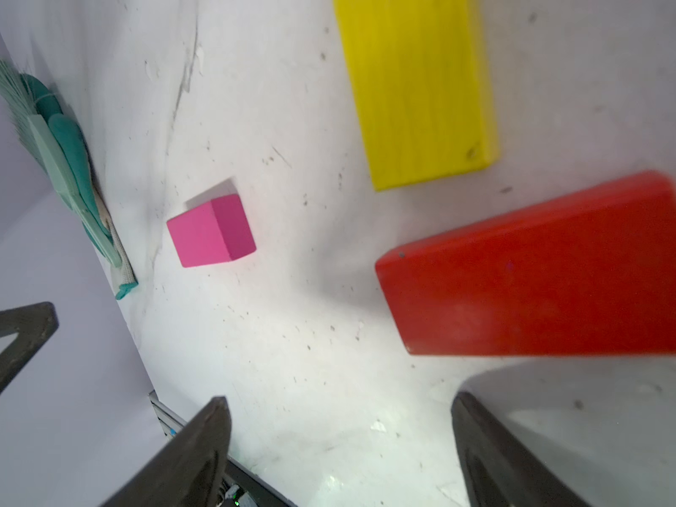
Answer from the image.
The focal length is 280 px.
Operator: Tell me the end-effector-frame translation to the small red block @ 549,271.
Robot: Right by 4.5 centimetres, up by 5.6 centimetres, back by 0.9 centimetres.
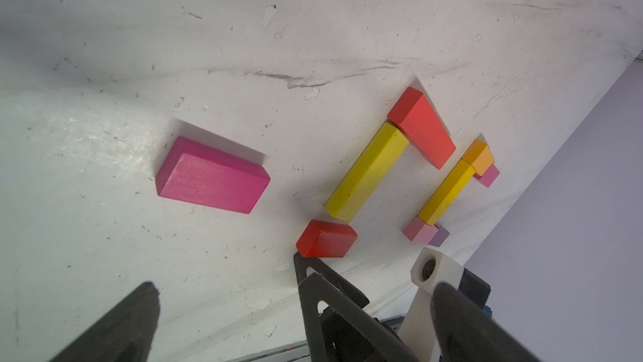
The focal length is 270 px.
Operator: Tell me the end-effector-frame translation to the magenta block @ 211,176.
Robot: Left by 4.8 centimetres, up by 0.3 centimetres, forward by 6.6 centimetres.
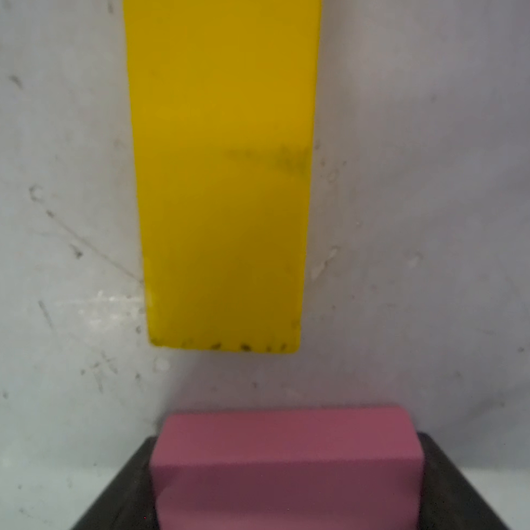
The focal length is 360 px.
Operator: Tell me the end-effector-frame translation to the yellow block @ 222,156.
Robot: Left by 1.1 centimetres, up by 7.3 centimetres, back by 0.1 centimetres.
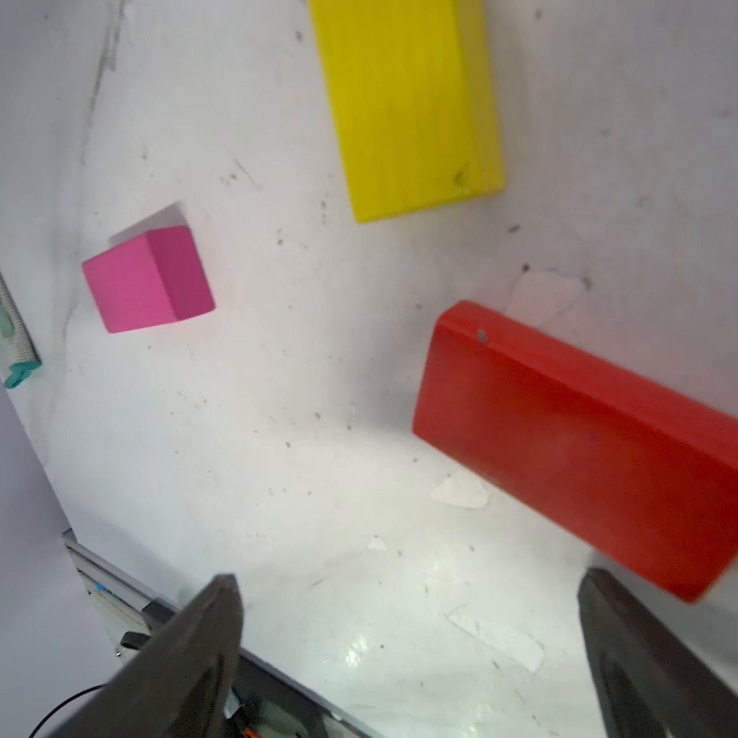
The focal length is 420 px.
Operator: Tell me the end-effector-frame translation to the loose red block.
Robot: Right by 3.4 centimetres, up by 4.0 centimetres, back by 0.2 centimetres.
